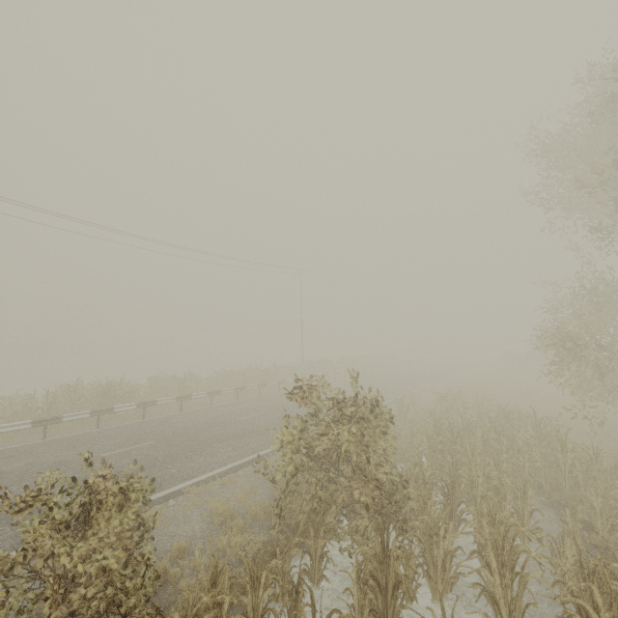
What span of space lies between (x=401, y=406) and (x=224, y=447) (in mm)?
8297

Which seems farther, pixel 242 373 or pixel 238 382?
pixel 238 382

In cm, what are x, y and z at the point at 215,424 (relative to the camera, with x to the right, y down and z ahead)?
(-427, 529, 1416)

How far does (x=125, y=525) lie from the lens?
4.25 m

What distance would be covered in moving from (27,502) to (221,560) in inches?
144

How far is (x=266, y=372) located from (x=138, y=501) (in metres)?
20.6

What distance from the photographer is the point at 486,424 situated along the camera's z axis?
37.0 feet

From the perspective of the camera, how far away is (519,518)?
291 inches

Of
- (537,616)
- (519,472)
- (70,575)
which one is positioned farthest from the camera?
(519,472)

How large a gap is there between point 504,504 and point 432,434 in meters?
3.59

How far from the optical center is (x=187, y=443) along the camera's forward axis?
11.7m

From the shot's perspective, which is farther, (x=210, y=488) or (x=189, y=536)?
(x=210, y=488)

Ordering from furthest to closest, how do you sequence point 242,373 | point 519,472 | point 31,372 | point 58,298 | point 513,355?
point 58,298
point 513,355
point 31,372
point 242,373
point 519,472

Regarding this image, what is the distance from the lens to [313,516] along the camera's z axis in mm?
6020

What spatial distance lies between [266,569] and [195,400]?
625 inches

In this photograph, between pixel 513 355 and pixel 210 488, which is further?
pixel 513 355

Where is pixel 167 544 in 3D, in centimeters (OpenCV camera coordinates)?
(-302, 501, 659)

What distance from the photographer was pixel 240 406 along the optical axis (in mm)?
18016

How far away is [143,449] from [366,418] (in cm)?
854

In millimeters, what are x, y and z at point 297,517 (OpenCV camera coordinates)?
(-247, 4619, 6859)

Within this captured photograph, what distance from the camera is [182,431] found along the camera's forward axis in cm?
1310
